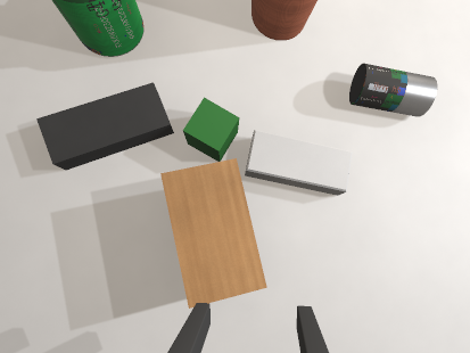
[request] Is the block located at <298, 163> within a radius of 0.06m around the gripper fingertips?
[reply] No.
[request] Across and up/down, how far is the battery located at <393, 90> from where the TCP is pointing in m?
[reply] right by 0.106, then up by 0.119
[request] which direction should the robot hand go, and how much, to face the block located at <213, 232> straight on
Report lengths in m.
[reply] left by 0.028, then up by 0.021
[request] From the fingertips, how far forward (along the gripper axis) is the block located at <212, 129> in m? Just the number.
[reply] 0.103
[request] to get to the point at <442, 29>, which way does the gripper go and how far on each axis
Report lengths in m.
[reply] right by 0.173, then up by 0.188, then forward by 0.198
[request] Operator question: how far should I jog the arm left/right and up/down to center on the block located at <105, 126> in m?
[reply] left by 0.115, then up by 0.089
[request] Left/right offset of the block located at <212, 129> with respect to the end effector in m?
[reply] left by 0.035
